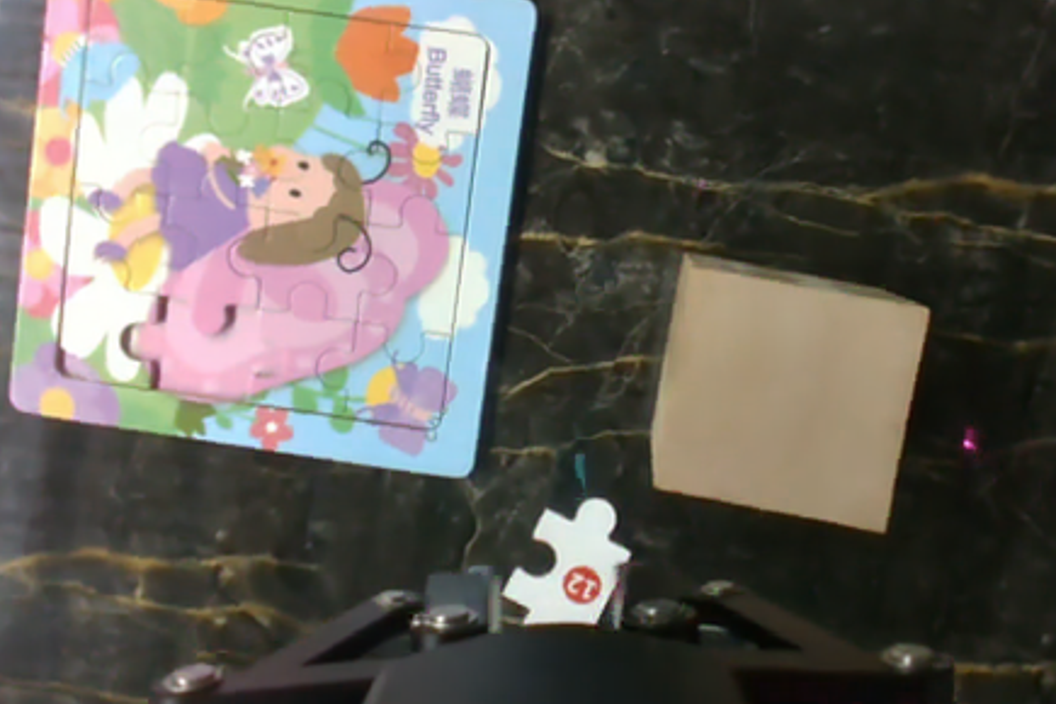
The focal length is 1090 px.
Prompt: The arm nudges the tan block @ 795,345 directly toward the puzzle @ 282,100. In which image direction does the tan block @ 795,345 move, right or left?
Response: left

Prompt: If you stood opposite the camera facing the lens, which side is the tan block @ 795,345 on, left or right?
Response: left

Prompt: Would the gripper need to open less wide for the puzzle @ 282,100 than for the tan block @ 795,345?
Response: no

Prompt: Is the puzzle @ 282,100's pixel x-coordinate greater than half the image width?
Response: no

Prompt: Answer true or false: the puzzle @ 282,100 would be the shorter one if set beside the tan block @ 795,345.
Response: false

